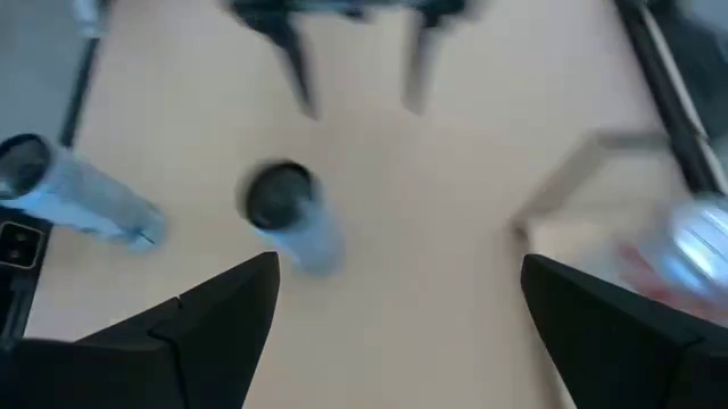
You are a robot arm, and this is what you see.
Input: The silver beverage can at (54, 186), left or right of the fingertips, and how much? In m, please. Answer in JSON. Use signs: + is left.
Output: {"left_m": 0.250}
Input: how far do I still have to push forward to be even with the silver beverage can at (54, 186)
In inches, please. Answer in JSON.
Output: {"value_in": 6.5}
